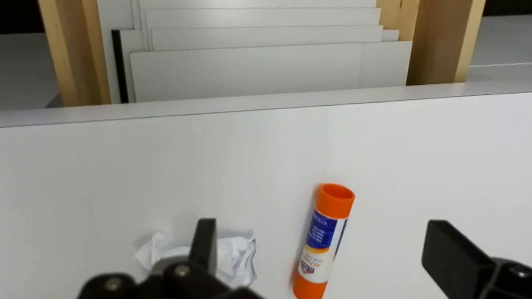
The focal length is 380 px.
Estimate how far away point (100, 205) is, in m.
0.277
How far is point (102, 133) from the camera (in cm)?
25.5
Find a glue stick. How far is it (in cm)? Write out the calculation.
Location: (335, 198)
Opposite edges: (306, 238), (338, 248)
Span in pixels = √((338 − 306)² + (248 − 238)²) = 34 px
Real span ≈ 2.5 cm
Distance = focal length × real span ÷ span in pixels = 380 × 2.5 ÷ 34 = 27.9 cm
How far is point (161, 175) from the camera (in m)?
0.275
